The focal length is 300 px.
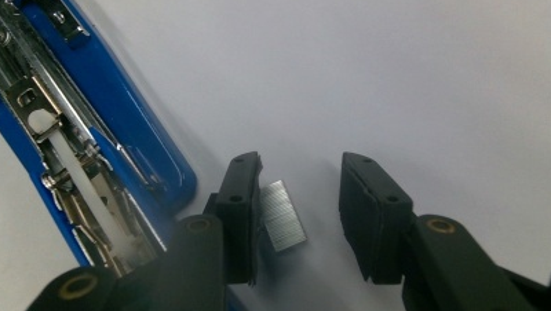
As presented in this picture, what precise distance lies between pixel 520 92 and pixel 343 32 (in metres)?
0.08

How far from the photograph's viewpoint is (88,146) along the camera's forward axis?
0.312 feet

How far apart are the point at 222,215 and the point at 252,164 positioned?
0.02 meters

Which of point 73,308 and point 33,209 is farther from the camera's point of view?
point 33,209

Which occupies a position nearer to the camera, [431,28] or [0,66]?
[0,66]

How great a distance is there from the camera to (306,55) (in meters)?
0.13

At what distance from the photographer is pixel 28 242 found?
12.2 cm

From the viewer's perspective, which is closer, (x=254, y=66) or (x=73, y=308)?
(x=73, y=308)

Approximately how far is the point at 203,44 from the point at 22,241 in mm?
113

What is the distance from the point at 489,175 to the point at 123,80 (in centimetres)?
15.2

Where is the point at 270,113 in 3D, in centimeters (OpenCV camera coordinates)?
(-0.2, -1.8, 12.7)

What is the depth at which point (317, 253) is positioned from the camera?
113mm

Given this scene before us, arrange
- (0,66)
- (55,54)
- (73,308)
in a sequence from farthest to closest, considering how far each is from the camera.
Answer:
(55,54), (0,66), (73,308)

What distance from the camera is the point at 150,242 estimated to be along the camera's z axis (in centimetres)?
8.5

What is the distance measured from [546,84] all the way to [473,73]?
28 mm

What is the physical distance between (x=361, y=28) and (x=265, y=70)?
47 mm

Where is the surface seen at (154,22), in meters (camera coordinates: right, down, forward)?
(-0.058, -0.064, 0.143)

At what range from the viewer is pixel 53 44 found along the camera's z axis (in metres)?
0.13

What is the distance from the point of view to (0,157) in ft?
0.43

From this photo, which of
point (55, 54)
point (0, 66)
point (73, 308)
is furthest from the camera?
point (55, 54)

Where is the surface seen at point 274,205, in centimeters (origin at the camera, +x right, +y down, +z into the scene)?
(0.0, 1.9, 11.1)

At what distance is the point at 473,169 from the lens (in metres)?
0.12

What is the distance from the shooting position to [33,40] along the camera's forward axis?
0.12m
